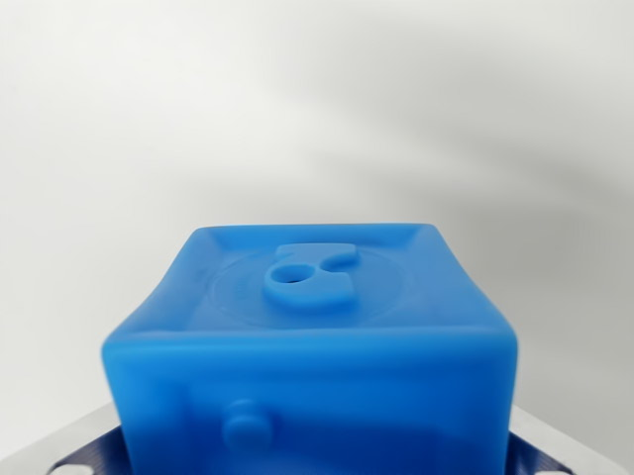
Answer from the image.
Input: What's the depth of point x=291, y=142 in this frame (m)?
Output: 0.248
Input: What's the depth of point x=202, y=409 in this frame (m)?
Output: 0.074
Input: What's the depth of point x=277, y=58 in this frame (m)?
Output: 0.237
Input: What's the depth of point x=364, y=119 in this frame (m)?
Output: 0.245
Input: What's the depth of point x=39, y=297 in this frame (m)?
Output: 0.270
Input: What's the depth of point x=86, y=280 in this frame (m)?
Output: 0.268
